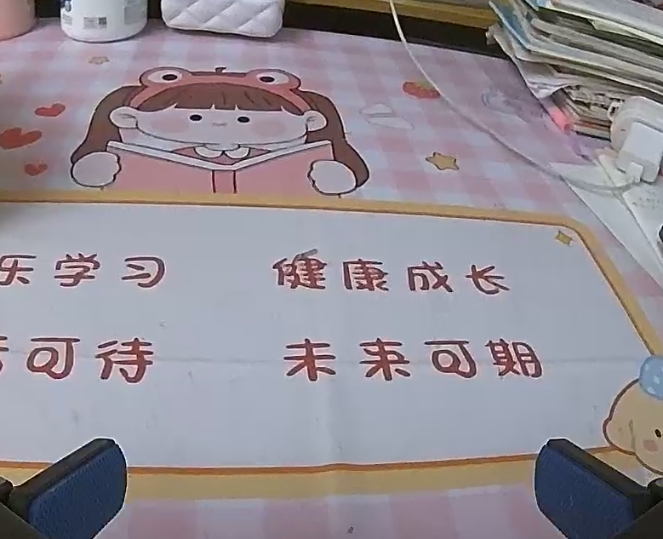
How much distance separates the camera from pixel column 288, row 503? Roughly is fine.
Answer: About 24 centimetres.
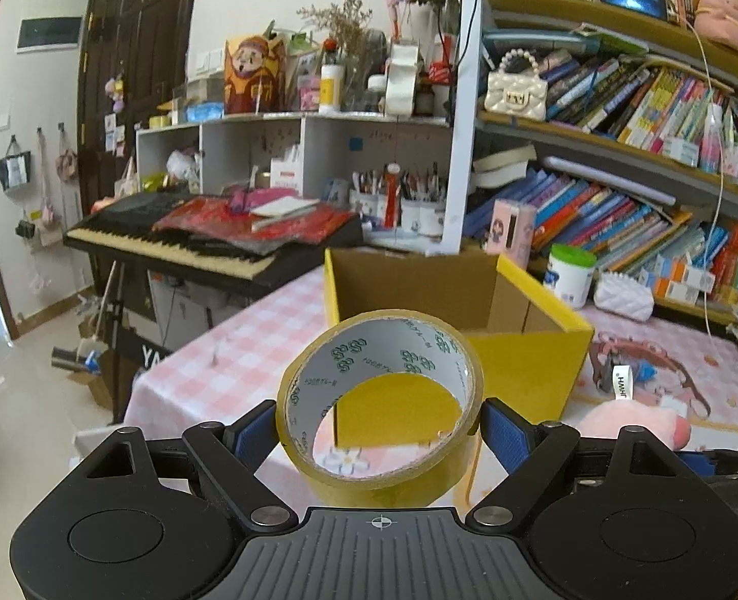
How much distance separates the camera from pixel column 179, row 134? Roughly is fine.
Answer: About 122 centimetres.
